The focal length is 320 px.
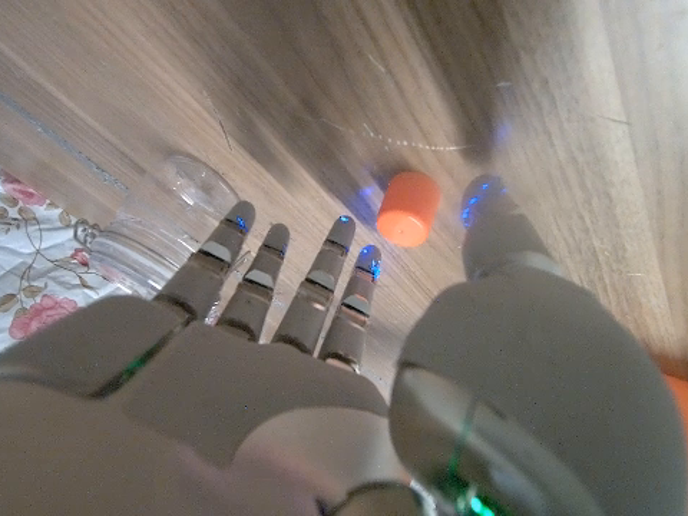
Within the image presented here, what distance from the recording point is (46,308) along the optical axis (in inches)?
17.58

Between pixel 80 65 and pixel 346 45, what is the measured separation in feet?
0.583

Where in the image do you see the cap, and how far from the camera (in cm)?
(403, 209), 14.9 cm

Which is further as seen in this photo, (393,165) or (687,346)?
(687,346)

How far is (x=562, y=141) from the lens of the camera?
0.123 metres

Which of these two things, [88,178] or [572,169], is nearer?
[572,169]

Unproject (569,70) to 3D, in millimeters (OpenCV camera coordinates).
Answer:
(69, -53, 106)

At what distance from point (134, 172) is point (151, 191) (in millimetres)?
69

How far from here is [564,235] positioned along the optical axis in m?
0.157

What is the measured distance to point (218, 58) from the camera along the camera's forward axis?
14.9 centimetres

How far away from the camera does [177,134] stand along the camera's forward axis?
0.678 ft

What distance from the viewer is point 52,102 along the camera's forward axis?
0.235m

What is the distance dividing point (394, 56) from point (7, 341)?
0.597m

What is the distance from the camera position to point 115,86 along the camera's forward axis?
19.2 centimetres

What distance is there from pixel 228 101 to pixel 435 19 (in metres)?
0.108

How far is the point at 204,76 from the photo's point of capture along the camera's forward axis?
160mm

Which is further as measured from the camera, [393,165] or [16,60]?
[16,60]

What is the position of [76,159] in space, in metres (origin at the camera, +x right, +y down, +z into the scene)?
(-0.264, -0.089, 0.301)
